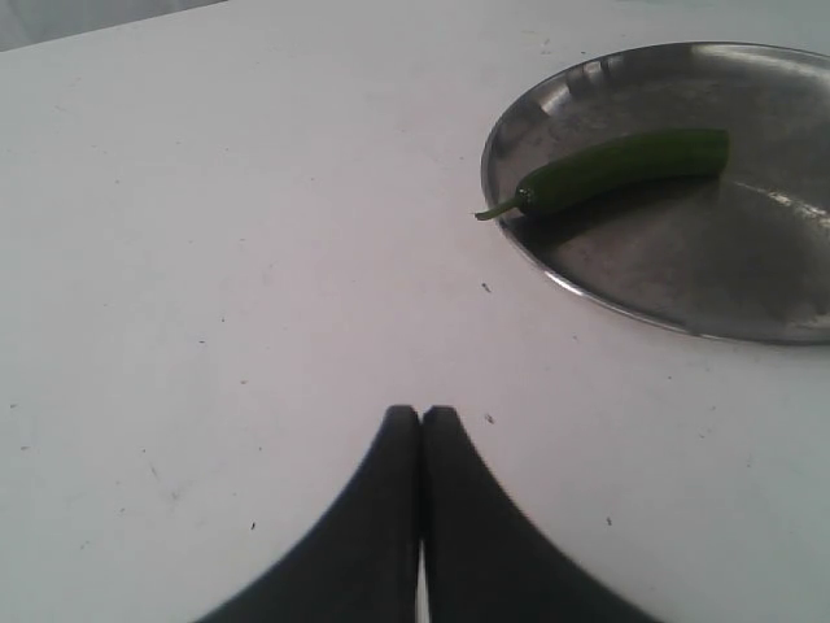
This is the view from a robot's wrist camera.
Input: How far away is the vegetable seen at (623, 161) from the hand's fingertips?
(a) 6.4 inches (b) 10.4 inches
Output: b
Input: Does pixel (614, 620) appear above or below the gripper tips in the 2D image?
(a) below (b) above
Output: a
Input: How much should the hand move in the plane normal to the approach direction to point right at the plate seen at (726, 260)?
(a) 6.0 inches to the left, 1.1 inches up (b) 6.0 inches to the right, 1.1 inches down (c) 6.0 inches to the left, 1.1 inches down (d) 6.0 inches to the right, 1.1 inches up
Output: b
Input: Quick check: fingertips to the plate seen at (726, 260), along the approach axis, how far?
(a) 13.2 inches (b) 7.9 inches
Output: b
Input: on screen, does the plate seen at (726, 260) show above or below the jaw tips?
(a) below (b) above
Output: b
